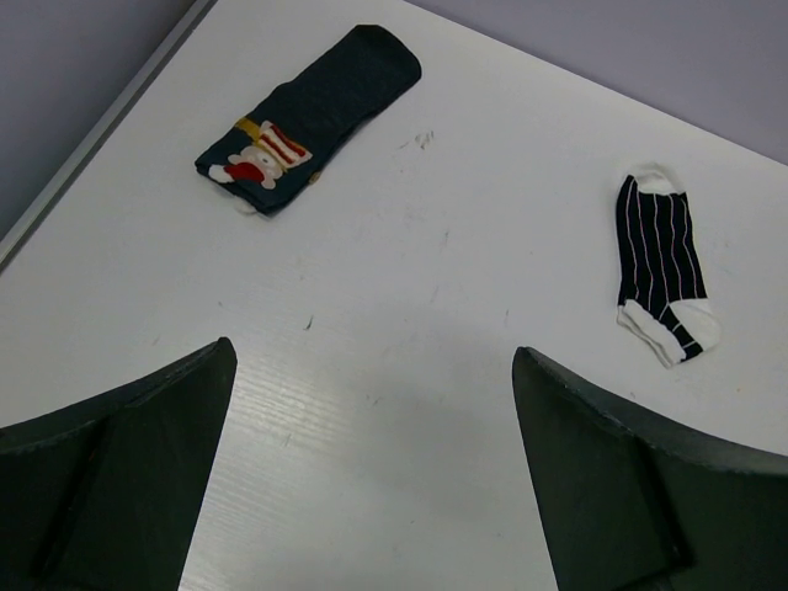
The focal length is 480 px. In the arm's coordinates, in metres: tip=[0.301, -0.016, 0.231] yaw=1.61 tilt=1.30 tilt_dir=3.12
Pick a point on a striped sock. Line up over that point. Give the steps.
Striped sock: at (663, 302)
Where the gripper would land: (320, 443)
Offset right in the image ~ 0.298 m
Offset up in the image ~ 0.132 m
Image right, in the arm's axes = (cos(yaw), sin(yaw)) = (cos(1.61), sin(1.61)) = (-0.039, 0.999)
Image up, in the arm's axes = (-sin(yaw), cos(yaw)) = (-0.999, -0.039)
Move = offset right * image right + offset up * image up = 0.298 * (-0.039, 0.999) + 0.132 * (-0.999, -0.039) = (-0.143, 0.293) m
Goal = tip + move = (0.301, -0.016) + (-0.143, 0.293) = (0.158, 0.277) m
Length of the move = sqrt((-0.143)**2 + 0.293**2) = 0.326 m
Already lined up (within 0.02 m)? 0.326 >= 0.02, so no
